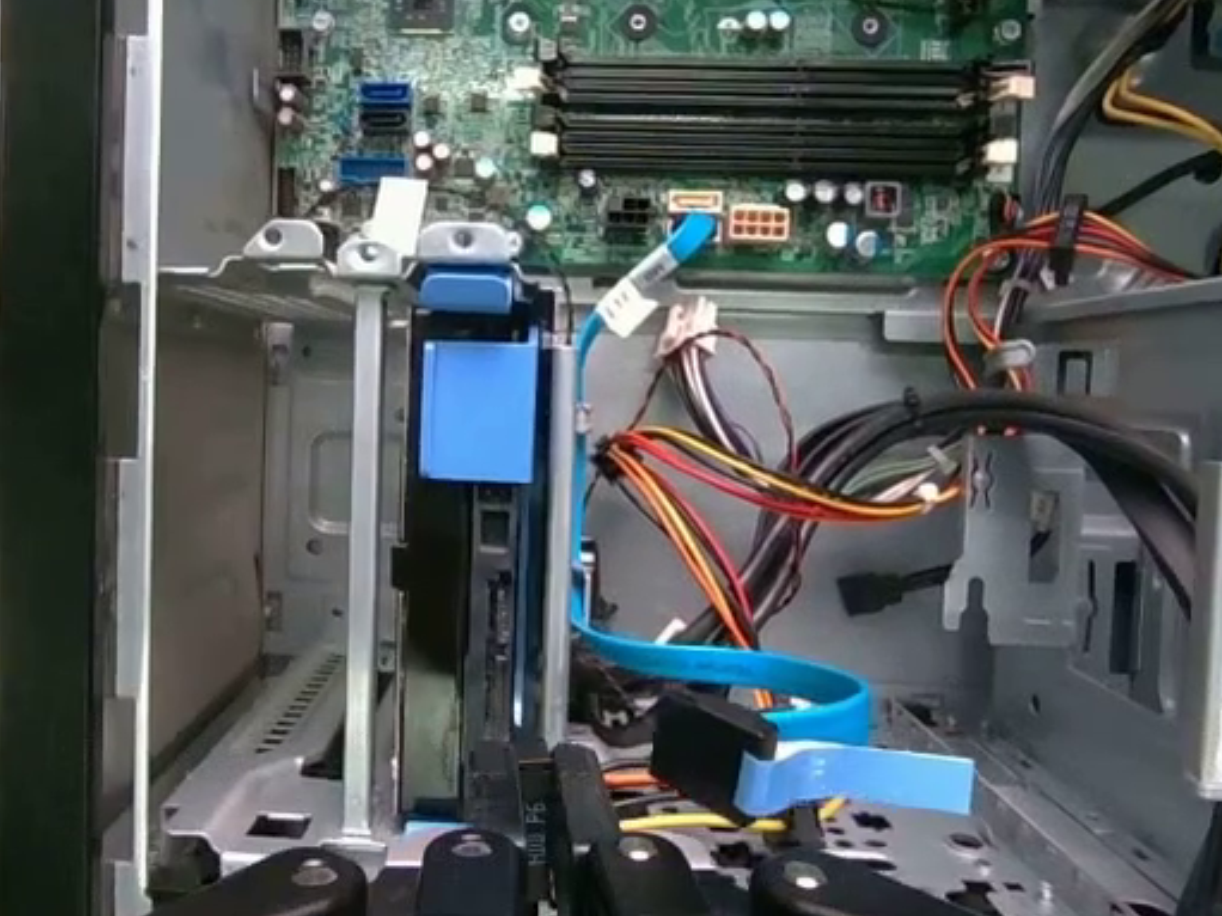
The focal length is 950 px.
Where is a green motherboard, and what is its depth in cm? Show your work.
Location: (606, 34)
Endpoints: (283, 51), (1022, 57)
Span in pixels = sqrt((1022 - 283)**2 + (57 - 51)**2) = 739 px
Actual span ~ 24.0 cm
Depth = focal length * actual span / span in pixels = 950 * 24.0 / 739 = 30.9 cm
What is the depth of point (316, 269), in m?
0.193
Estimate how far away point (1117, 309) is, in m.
0.243
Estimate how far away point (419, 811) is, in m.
0.186
